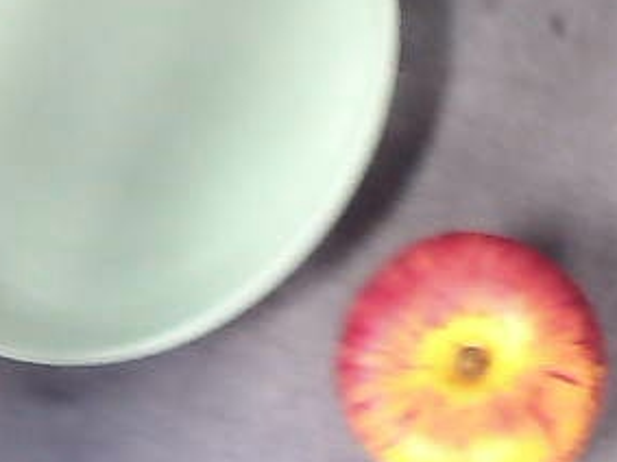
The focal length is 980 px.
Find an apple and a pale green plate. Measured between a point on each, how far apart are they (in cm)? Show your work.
Apple: at (474, 360), depth: about 23.5 cm
Pale green plate: at (125, 44), depth: about 34.9 cm
Offset across the image: about 16.0 cm
Depth offset = 34.9 - 23.5 = 11.4 cm
Distance = sqrt(offset across the image^2 + depth offset^2) = sqrt(16.0^2 + 11.4^2) = 19.6 cm
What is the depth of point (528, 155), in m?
0.30
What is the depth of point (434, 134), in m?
0.31
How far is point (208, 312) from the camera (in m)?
0.30
